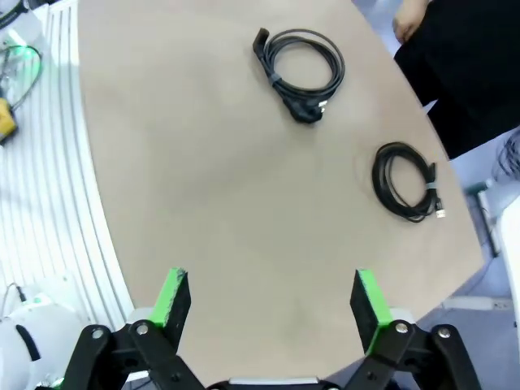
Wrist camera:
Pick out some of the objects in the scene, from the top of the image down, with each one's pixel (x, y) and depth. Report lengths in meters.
1. black power cord: [305, 106]; 0.431 m
2. black power cord: [384, 190]; 0.435 m

